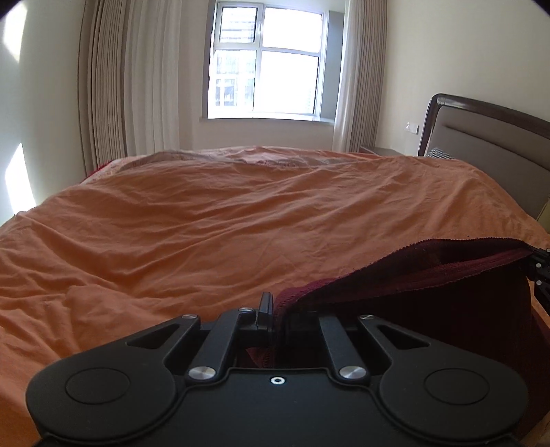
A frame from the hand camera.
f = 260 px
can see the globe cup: no
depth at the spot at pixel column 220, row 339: 0.08 metres
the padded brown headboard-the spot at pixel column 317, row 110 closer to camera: the padded brown headboard
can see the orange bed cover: yes
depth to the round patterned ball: not found
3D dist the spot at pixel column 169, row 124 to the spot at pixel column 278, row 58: 1.62 metres
